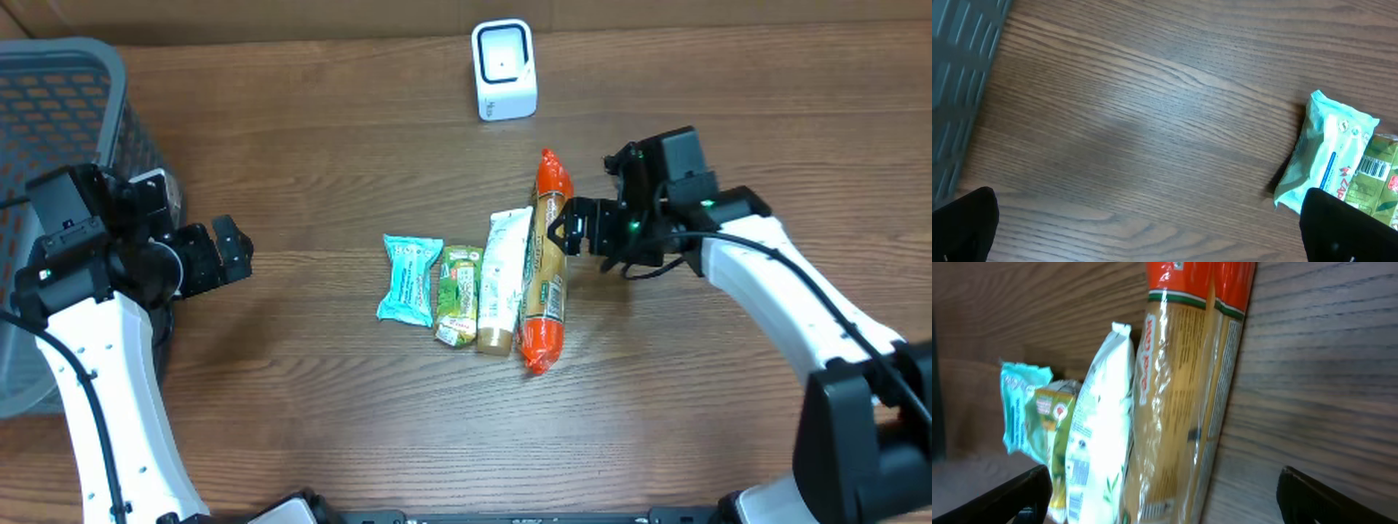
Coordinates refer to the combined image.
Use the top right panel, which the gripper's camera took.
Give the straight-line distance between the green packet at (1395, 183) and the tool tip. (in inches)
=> 12.7
